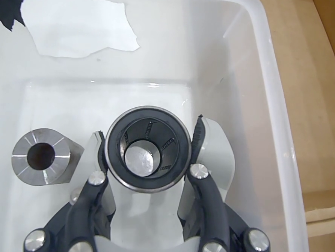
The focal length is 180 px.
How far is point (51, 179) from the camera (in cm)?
11.4
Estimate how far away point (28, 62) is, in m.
0.154
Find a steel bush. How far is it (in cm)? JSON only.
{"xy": [41, 157], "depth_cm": 12.3}
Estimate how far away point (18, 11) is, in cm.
10.6
